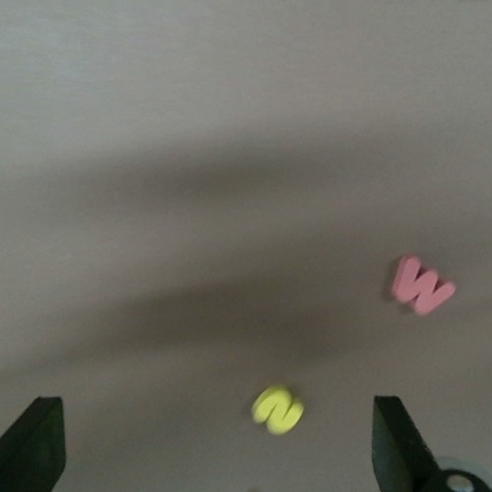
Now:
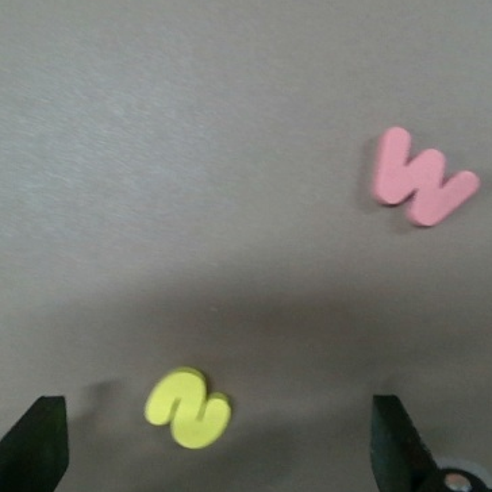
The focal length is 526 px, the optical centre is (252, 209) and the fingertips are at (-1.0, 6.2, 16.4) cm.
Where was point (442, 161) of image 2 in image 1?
[437, 276]
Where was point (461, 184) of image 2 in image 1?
[446, 289]
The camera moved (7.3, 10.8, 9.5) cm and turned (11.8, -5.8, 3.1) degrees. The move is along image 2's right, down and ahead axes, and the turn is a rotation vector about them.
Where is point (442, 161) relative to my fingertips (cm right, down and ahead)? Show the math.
In image 1: (437, 276)
Lens distortion: small
With the camera's turn undone = (437, 276) rotated by (-11.8, 5.8, -3.1) degrees = (517, 384)
Disparity in y = 384 - 161 = 223 px
Pixels from centre = 384 - 209 = 175 px
Depth = (focal length * move down - pixels from centre * move ahead) / disparity = (526 * 10.8 - 175 * 9.5) / 223 = (5680.8 - 1662.5) / 223 = 4018.3 / 223 = 18.0 cm
Right of the camera = (x - centre x) * depth / focal length = (442 - 252) * 18.0 / 526 = 6.5 cm
Down from the camera = (y - centre y) * depth / focal length = (161 - 209) * 18.0 / 526 = -1.6 cm
Offset = (right, down, depth) - fingertips = (6.5, -1.6, 18.0) - (-1.0, 6.2, 16.4) = (7.5, -7.8, 1.6) cm
Would closing now pinch that exact spot? no
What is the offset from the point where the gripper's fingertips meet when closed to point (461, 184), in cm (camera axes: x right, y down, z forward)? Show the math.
In image 1: (446, 289)
Lens distortion: small
With the camera's turn undone = (446, 289) rotated by (-11.8, 5.8, -3.1) degrees = (530, 398)
Disparity in y = 398 - 184 = 214 px
Pixels from centre = 398 - 209 = 189 px
Depth = (focal length * move down - pixels from centre * move ahead) / disparity = (526 * 10.8 - 189 * 9.5) / 214 = (5680.8 - 1795.5) / 214 = 3885.3 / 214 = 18.2 cm
Right of the camera = (x - centre x) * depth / focal length = (461 - 252) * 18.2 / 526 = 7.2 cm
Down from the camera = (y - centre y) * depth / focal length = (184 - 209) * 18.2 / 526 = -0.9 cm
Offset = (right, down, depth) - fingertips = (7.2, -0.9, 18.2) - (-1.0, 6.2, 16.4) = (8.2, -7.1, 1.8) cm
Would closing now pinch that exact spot? no
